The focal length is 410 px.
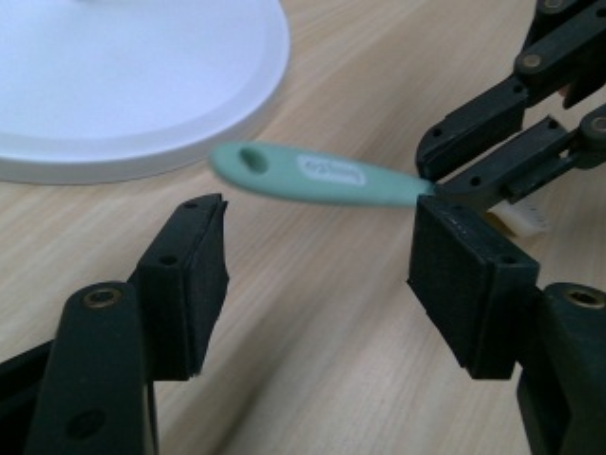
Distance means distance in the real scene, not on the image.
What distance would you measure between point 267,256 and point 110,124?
0.078 metres

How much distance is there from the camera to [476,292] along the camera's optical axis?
0.078m

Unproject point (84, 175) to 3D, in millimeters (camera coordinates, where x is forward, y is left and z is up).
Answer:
(144, 78, 19)

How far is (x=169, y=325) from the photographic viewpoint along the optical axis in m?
0.076

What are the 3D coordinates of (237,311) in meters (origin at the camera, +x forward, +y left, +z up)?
(0.142, 0.023, -0.029)

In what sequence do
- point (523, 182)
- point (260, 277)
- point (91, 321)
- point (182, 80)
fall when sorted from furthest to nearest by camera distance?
point (182, 80)
point (260, 277)
point (523, 182)
point (91, 321)

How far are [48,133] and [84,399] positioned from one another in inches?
4.86

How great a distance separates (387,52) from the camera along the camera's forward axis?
0.864 feet

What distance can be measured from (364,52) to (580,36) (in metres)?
0.142

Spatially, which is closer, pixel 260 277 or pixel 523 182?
pixel 523 182

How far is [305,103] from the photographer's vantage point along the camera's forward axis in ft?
0.695

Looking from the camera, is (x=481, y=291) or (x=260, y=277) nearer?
(x=481, y=291)

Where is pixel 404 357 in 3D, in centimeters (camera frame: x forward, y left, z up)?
(15.4, -3.8, -4.9)

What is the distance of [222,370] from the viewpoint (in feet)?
0.428

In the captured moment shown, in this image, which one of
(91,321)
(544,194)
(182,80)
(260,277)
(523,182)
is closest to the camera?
(91,321)

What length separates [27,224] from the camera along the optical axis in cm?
13.4

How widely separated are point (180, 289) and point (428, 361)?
0.116 meters

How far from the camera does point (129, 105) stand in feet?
0.526

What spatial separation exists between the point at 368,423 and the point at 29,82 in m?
0.174

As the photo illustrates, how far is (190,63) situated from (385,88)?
11.6 centimetres

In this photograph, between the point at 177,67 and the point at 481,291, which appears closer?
the point at 481,291

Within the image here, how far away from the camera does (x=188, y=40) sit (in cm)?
19.1

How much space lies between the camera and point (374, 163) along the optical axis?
20.5 centimetres
